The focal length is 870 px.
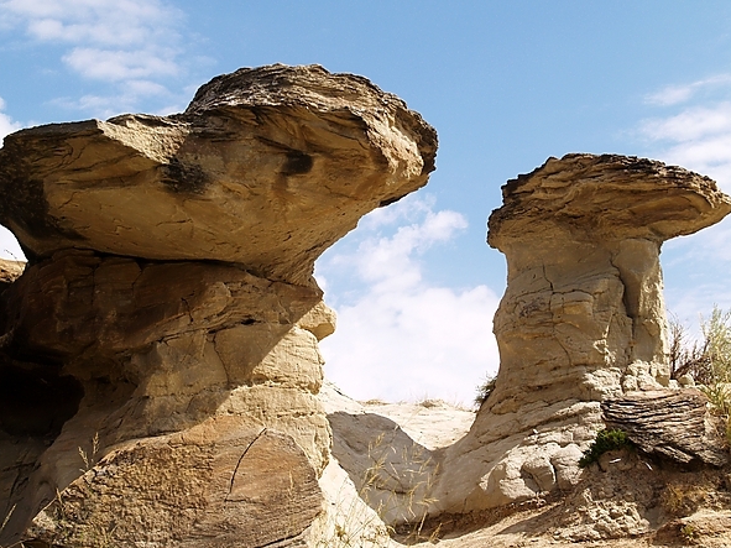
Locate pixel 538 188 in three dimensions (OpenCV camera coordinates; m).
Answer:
(1.81, -0.89, 9.08)

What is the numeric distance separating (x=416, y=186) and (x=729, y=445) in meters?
3.15

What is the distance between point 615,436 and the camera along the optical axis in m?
6.95

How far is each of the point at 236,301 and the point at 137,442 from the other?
4.41 feet

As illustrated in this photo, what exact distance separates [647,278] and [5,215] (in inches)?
235

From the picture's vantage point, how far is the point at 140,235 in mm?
6140

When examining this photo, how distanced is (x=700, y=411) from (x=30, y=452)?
17.4 feet

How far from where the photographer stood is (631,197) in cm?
867

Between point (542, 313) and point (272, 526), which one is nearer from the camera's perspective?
point (272, 526)

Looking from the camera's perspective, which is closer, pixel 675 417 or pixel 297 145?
pixel 297 145

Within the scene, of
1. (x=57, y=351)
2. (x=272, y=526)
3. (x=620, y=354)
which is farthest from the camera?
(x=620, y=354)

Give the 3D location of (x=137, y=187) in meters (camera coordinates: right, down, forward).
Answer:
(-1.47, -0.56, 5.61)

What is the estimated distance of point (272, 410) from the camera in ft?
21.1

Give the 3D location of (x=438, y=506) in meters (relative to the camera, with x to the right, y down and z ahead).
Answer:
(0.67, 2.15, 8.02)

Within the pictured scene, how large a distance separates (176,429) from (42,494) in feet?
3.21

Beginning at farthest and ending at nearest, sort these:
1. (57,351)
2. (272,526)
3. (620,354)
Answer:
(620,354) → (57,351) → (272,526)

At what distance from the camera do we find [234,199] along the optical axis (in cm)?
584

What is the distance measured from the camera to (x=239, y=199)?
5.86 meters

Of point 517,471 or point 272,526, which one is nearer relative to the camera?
point 272,526

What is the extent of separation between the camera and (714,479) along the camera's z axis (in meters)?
6.50

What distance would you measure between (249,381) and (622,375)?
3.92m

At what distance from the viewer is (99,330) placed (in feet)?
20.8

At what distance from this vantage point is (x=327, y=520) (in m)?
6.55
